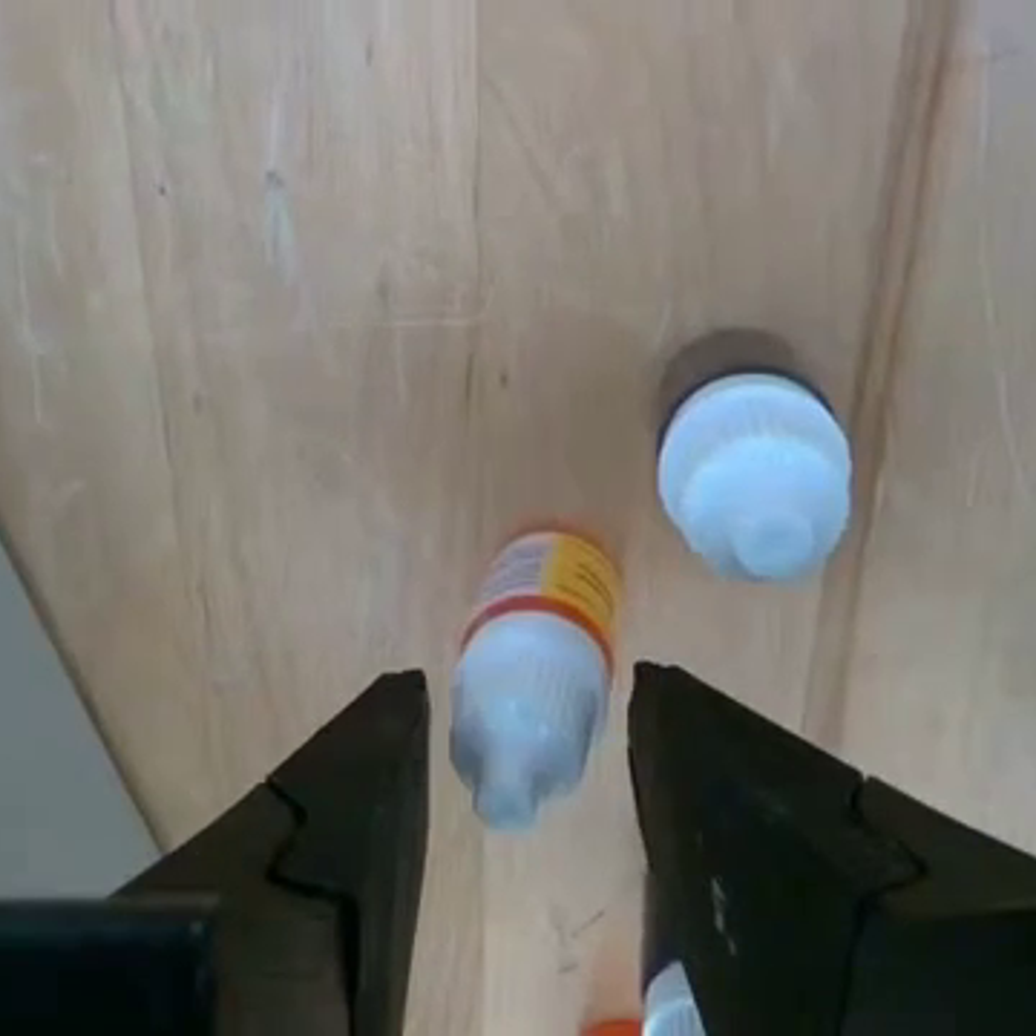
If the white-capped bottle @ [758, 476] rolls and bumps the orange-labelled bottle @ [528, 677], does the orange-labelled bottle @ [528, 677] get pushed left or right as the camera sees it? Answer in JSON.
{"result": "left"}
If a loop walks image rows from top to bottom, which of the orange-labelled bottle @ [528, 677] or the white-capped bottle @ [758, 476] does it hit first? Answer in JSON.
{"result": "the white-capped bottle"}
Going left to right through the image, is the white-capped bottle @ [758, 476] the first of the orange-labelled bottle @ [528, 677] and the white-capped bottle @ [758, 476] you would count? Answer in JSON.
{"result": "no"}
